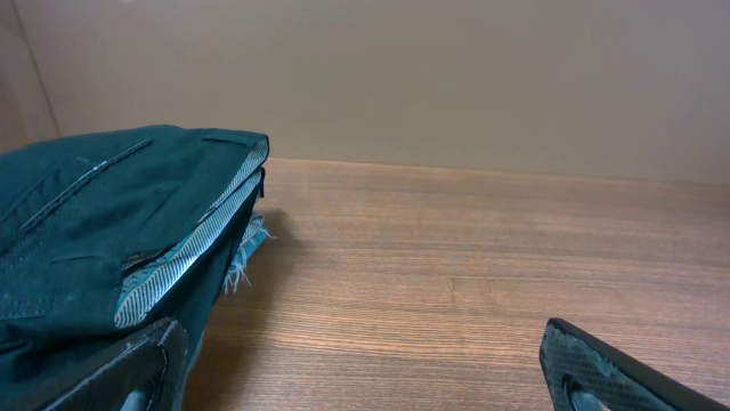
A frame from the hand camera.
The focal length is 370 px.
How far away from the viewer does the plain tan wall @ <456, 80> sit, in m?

0.542 metres

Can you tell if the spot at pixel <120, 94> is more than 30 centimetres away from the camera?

yes

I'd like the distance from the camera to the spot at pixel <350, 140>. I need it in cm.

60.3 centimetres

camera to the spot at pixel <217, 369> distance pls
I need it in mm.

275 millimetres

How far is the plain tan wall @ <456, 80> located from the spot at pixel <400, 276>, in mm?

320 millimetres

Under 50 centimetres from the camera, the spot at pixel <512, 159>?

no

